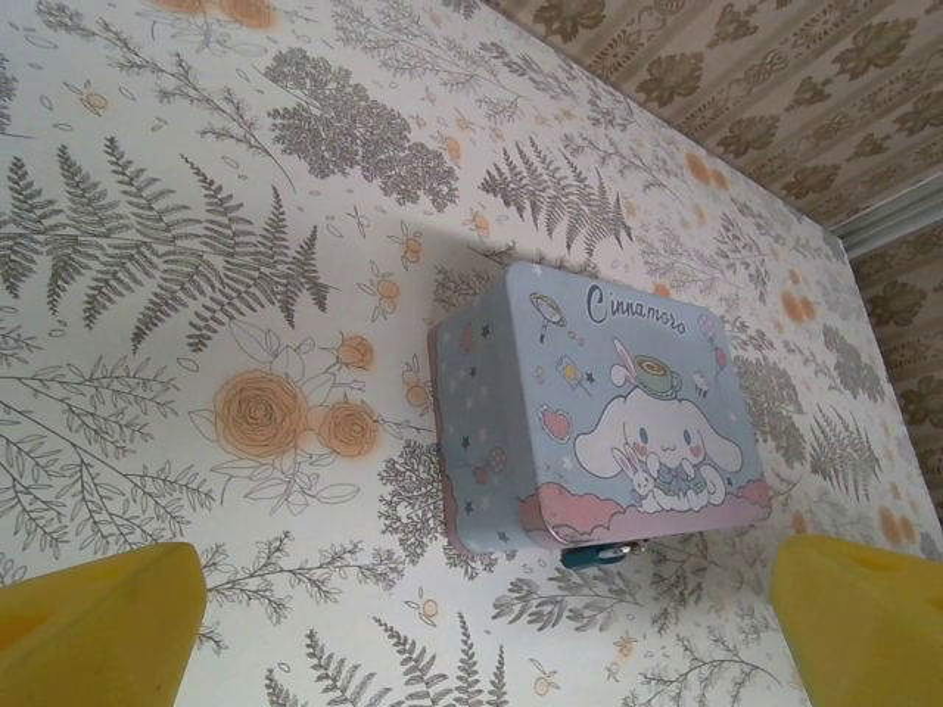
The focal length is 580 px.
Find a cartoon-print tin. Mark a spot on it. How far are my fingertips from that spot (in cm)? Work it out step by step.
Where the fingertips would meet: pixel (487, 564), depth ~ 9.4 cm
Cartoon-print tin: pixel (594, 423), depth ~ 25.9 cm
Forward = object depth - fingertip depth = 25.9 - 9.4 = 16.5 cm
Right of the fingertips ~ 5.1 cm
Down from the fingertips ~ -0.3 cm
Distance = sqrt(forward**2 + right**2 + down**2) = sqrt(16.5**2 + 5.1**2 + (-0.3)**2) = 17.3 cm
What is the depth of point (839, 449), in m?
0.561
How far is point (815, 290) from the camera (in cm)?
67.5
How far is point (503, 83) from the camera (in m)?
0.450
